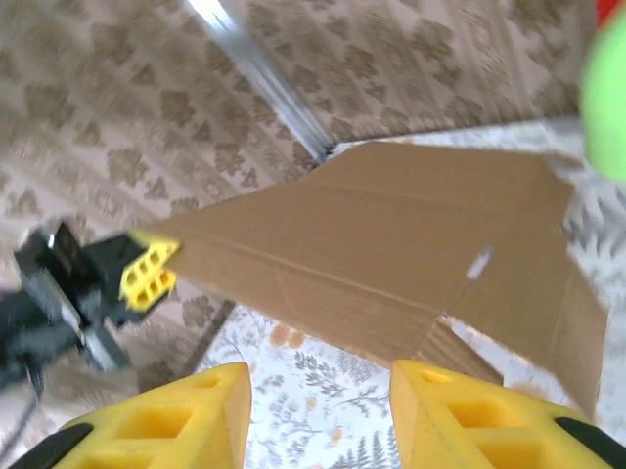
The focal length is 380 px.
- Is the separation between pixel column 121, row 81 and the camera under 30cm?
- No
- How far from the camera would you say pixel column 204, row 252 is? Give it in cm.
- 29.3cm
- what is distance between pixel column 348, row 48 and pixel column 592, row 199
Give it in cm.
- 43.4cm
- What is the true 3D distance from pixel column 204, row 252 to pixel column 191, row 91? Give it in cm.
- 51.9cm
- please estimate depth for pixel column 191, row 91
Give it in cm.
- 70.5cm
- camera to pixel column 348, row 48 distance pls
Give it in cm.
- 64.4cm
